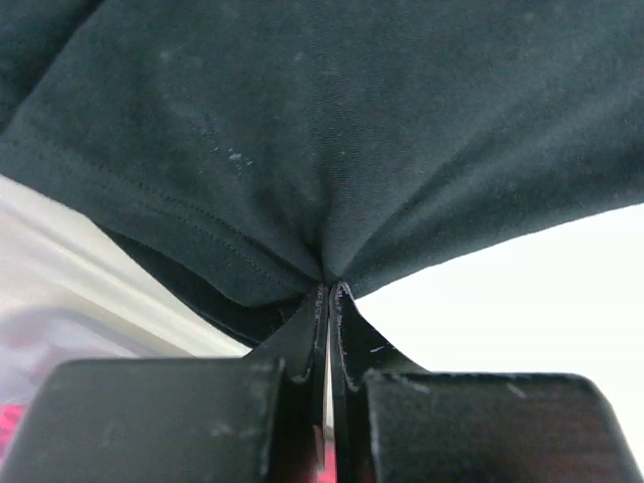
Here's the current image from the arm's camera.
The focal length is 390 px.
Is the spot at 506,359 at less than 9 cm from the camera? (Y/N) N
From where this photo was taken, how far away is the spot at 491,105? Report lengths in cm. 10.9
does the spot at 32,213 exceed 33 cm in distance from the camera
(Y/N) N
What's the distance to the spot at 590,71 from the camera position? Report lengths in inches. 4.0
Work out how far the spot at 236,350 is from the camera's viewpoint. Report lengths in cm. 18.7
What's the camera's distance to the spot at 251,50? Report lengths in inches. 4.0
